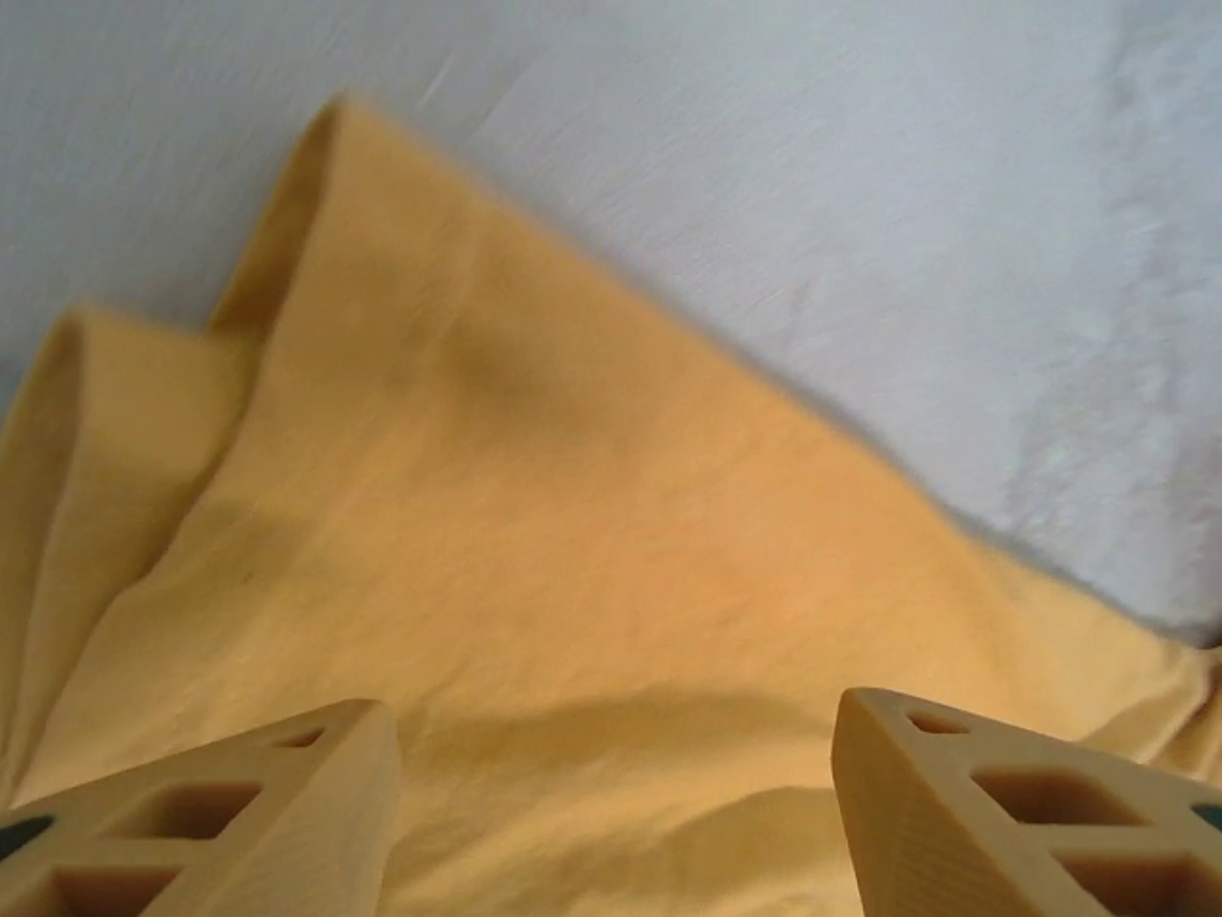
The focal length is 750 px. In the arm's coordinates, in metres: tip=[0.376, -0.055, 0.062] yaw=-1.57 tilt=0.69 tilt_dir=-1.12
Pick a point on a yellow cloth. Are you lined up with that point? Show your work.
Yellow cloth: at (440, 478)
Spot straight below the gripper: (462, 618)
Offset right in the picture ≈ -0.005 m
Offset up in the picture ≈ 0.025 m
Picture right, in the arm's axes = (cos(yaw), sin(yaw)) = (cos(-1.57), sin(-1.57)) = (0.001, -1.000)
Picture up, in the arm's axes = (-sin(yaw), cos(yaw)) = (1.000, 0.001)
Move = offset right × picture right + offset up × picture up = -0.005 × (0.001, -1.000) + 0.025 × (1.000, 0.001) = (0.025, 0.005) m
Goal = tip + move = (0.376, -0.055) + (0.025, 0.005) = (0.401, -0.050) m
Distance to move = √(0.025² + 0.005²) = 0.025 m
Lined up (within 0.02 m)? 0.025 ≥ 0.02, so no
